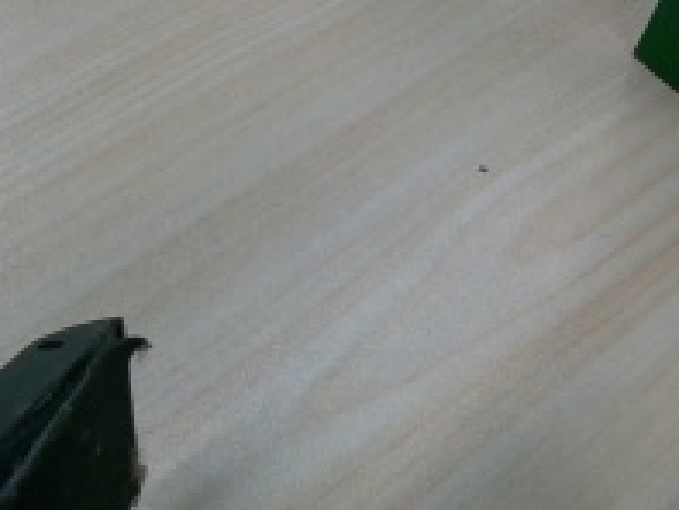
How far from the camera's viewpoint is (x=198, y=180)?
0.483 ft

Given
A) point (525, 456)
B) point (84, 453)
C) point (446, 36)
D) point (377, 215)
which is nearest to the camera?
point (84, 453)

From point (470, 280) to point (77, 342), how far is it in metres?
0.07

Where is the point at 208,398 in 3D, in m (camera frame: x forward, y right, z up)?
(0.124, -0.022, -0.024)

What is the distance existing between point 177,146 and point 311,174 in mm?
28

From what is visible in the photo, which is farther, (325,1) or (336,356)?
(325,1)

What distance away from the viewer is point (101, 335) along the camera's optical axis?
0.284 ft

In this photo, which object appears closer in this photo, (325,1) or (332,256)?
(332,256)

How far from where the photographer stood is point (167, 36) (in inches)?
6.58

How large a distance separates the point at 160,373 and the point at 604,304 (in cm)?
8.0

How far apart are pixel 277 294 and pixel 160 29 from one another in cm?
7.1

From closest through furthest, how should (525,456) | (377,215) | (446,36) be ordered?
1. (525,456)
2. (377,215)
3. (446,36)

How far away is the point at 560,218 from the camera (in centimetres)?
14.6

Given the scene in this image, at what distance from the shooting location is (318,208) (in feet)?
0.47

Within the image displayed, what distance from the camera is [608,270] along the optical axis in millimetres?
140

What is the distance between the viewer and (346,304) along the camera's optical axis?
0.440ft

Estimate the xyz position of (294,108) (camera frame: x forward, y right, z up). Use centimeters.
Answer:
(15.8, -0.9, 3.0)

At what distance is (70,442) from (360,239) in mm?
76

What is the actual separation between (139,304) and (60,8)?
0.257 ft

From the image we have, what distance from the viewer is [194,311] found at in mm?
132

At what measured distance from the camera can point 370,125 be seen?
15.6cm

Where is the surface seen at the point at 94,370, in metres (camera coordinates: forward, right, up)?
(0.082, -0.027, -0.013)

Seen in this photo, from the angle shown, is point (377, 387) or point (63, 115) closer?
point (377, 387)
